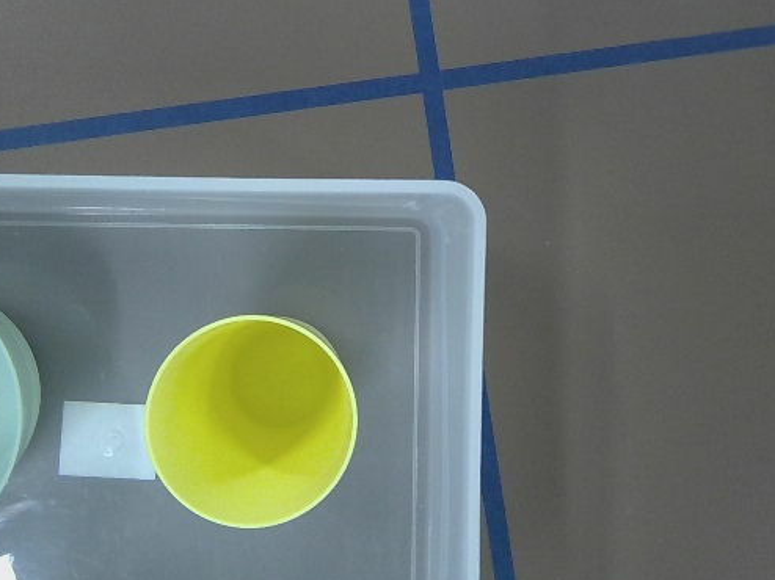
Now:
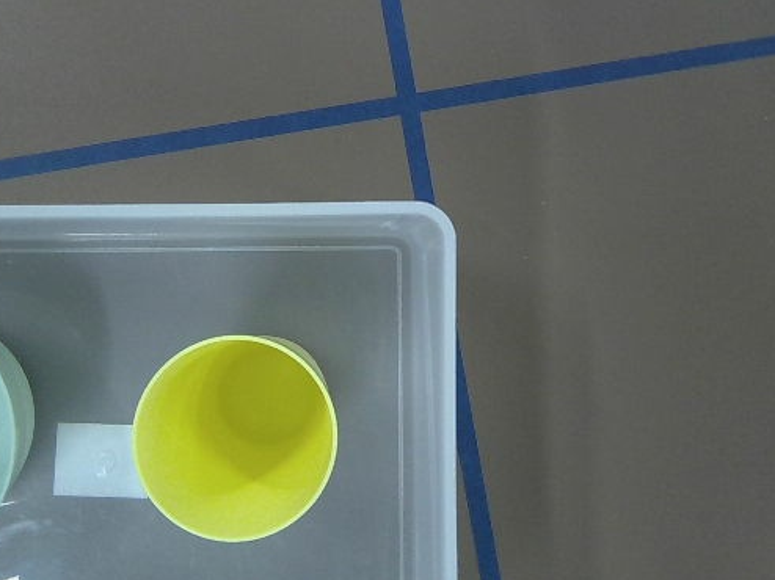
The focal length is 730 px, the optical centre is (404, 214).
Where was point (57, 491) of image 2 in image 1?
[62, 471]
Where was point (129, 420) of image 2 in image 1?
[139, 400]
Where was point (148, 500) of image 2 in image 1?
[158, 482]
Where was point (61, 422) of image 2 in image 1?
[68, 401]
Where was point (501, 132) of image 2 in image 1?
[526, 113]
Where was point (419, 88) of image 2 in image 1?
[442, 65]
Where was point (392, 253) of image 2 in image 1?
[412, 234]
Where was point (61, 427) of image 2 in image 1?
[68, 405]
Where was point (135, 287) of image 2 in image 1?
[146, 264]
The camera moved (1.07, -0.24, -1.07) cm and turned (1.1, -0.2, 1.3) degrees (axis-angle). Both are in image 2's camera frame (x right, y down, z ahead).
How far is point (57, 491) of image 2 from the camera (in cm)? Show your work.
In image 1: (62, 471)
Lens distortion: small
Corrected for the turn = (62, 471) rotated by (-1.1, 0.2, -1.3) degrees = (69, 494)
Shift in x = 69 − 57 = 12 px
Pixels from centre = 69 − 404 = -335 px
Depth = (focal length × move right − pixels from centre × move ahead) ÷ shift = (730 × 1.07 − (-335) × (-1.07)) ÷ 12 = (781.1 − 358.45) ÷ 12 = 422.65 ÷ 12 = 35.2 cm
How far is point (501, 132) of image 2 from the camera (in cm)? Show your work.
In image 1: (526, 113)
Lens distortion: small
Corrected for the turn = (526, 113) rotated by (-1.1, 0.2, -1.3) degrees = (526, 124)
Shift in x = 526 − 501 = 25 px
Pixels from centre = 526 − 404 = 122 px
Depth = (focal length × move right − pixels from centre × move ahead) ÷ shift = (730 × 1.07 − 122 × (-1.07)) ÷ 25 = (781.1 − (-130.54)) ÷ 25 = 911.64 ÷ 25 = 36.5 cm
